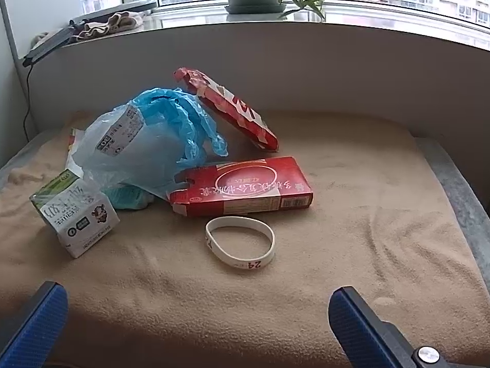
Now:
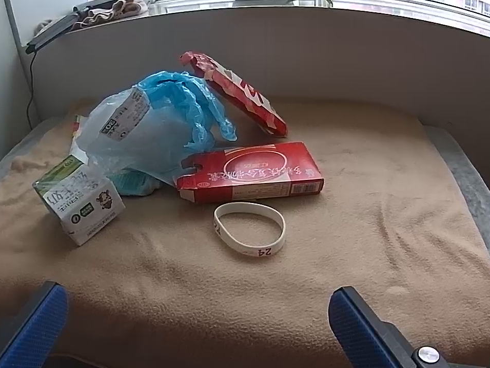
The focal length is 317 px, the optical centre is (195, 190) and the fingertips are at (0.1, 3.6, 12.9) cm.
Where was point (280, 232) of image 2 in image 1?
[270, 245]
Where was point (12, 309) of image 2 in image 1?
[10, 314]
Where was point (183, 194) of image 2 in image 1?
[176, 208]
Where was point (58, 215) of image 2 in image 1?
[54, 228]
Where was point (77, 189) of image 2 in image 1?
[73, 203]
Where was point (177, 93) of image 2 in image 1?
[171, 109]
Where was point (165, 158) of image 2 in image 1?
[159, 173]
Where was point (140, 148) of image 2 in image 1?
[135, 164]
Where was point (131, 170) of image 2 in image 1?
[126, 184]
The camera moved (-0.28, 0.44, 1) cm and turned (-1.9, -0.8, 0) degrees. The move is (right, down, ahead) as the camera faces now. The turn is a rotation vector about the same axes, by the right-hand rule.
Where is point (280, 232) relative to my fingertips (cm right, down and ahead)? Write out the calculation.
In image 1: (270, 245)
Lens distortion: small
With the camera's turn undone = (270, 245) rotated by (1.9, 0.8, 0) degrees = (274, 234)
Disparity in x = 274 - 280 = -6 px, too small to triangulate
Estimated depth ≈ 28.8 cm
Right of the camera ≈ 8.0 cm
Down from the camera ≈ 3.9 cm
From the fingertips = (right, down, depth) - fingertips = (8.0, 3.9, 28.8) - (0.1, 3.6, 12.9) = (7.9, 0.3, 15.9) cm
Between the fingers? no
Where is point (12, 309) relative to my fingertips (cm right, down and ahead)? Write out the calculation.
In image 1: (10, 314)
Lens distortion: too large to triangulate
Estimated depth ≈ 28.4 cm
Right of the camera ≈ -19.9 cm
Down from the camera ≈ 12.8 cm
From the fingertips = (right, down, depth) - fingertips = (-19.9, 12.8, 28.4) - (0.1, 3.6, 12.9) = (-20.0, 9.2, 15.5) cm
Between the fingers? no
